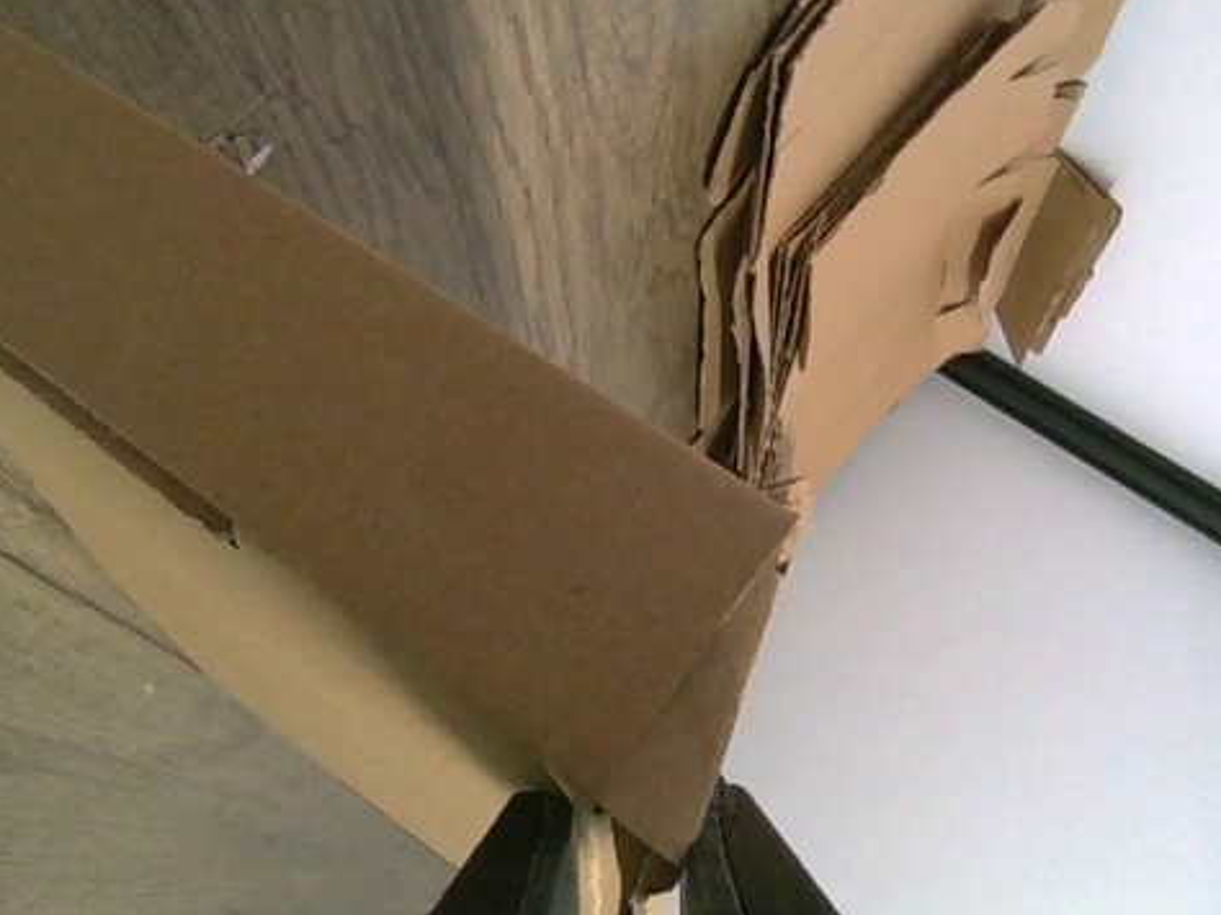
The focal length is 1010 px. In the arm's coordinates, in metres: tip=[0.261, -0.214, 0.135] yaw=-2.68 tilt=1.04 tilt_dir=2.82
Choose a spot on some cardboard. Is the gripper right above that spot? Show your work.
Cardboard: at (488, 588)
Going straight down, the gripper lands at: (478, 717)
Gap right in the image: about 0.008 m
Gap up in the image: about 0.015 m
Image right, in the arm's axes = (cos(yaw), sin(yaw)) = (cos(-2.68), sin(-2.68)) = (-0.895, -0.445)
Image up, in the arm's axes = (-sin(yaw), cos(yaw)) = (0.445, -0.895)
Move = gap right * image right + gap up * image up = 0.008 * (-0.895, -0.445) + 0.015 * (0.445, -0.895) = (0.000, -0.017) m
Goal = tip + move = (0.261, -0.214) + (0.000, -0.017) = (0.261, -0.231) m
Length of the move = sqrt(0.000^2 + (-0.017)^2) = 0.017 m
Lined up (within 0.02 m)? 0.017 < 0.02, so yes
